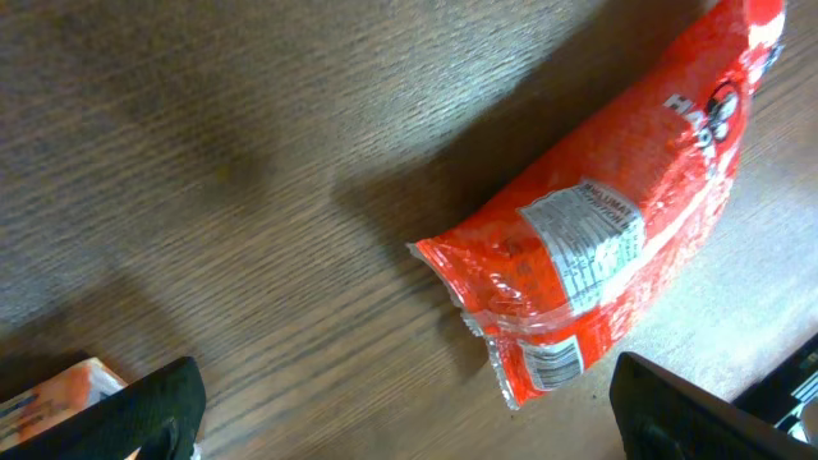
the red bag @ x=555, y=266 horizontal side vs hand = right
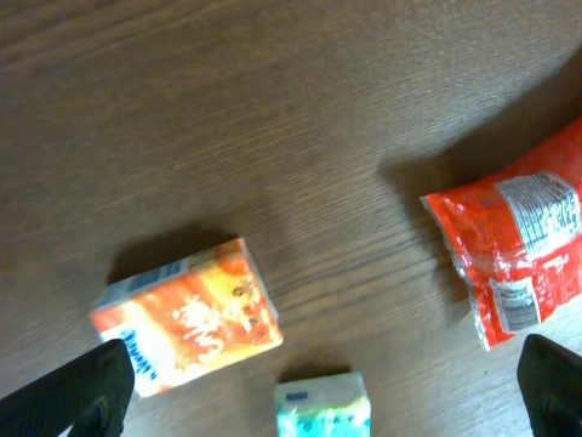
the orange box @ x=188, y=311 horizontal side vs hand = left
